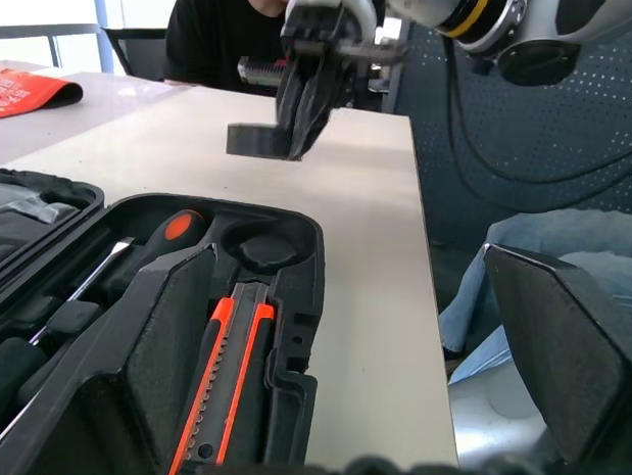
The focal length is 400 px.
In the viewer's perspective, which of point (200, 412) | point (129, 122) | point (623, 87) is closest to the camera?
point (200, 412)

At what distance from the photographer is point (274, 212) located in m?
0.28

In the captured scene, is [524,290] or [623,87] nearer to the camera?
[524,290]

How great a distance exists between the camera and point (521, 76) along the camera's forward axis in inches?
12.50

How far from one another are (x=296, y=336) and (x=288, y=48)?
181 mm

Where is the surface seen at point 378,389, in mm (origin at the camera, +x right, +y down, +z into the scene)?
(30, 73, 193)

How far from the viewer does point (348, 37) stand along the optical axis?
0.25m

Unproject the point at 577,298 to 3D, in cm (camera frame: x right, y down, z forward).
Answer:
(4.5, 1.1, 6.9)

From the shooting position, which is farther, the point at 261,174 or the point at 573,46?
the point at 261,174

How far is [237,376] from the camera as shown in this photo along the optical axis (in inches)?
6.58

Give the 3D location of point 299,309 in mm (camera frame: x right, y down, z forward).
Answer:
(-8, 35, 196)

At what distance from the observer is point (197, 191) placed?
360 mm

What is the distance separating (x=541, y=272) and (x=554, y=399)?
2.4 centimetres

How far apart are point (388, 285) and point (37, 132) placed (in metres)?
0.44

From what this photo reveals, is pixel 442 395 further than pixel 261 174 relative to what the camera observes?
No

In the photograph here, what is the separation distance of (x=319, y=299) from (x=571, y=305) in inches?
5.55

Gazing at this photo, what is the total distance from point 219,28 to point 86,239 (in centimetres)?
79.1

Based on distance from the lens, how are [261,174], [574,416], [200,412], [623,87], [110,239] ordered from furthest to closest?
[623,87]
[261,174]
[110,239]
[200,412]
[574,416]

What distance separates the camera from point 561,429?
0.232 feet

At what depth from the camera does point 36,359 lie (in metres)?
0.16

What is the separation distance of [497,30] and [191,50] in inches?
30.30

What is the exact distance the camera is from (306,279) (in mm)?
222

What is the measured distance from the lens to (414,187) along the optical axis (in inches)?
16.60
